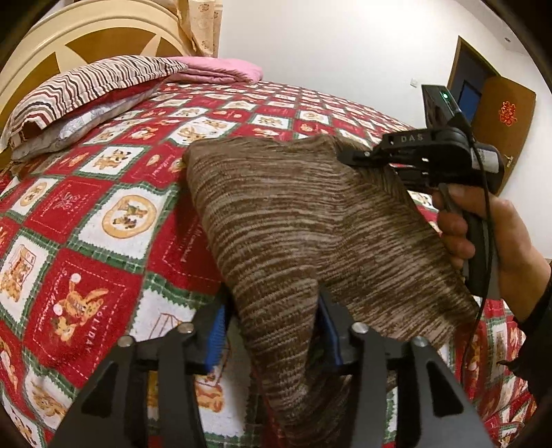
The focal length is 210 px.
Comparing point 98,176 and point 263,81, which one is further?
point 263,81

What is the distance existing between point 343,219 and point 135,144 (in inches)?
11.63

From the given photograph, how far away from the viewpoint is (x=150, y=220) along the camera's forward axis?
0.506 feet

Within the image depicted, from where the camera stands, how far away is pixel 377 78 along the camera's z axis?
151.7 centimetres

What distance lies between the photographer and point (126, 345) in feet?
0.199

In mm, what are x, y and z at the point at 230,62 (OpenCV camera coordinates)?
(-210, -922, 837)

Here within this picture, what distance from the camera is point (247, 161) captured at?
6.22 inches

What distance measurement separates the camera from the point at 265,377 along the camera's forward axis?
8.3 cm

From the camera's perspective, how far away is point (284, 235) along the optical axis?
0.376 feet

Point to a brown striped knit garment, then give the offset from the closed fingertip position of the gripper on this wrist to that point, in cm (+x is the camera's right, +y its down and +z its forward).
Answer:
(293, 221), offset (1.5, -4.3, -0.4)

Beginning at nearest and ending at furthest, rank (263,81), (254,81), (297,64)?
(254,81) < (263,81) < (297,64)

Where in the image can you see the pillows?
(86, 86)

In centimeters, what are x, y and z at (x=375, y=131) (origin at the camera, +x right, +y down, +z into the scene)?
(34.9, -34.3, 57.2)

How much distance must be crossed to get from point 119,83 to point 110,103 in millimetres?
58

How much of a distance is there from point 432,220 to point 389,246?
19.1 centimetres

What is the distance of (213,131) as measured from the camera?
303mm

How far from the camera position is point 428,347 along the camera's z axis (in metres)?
0.057

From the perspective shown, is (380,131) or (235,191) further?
(380,131)
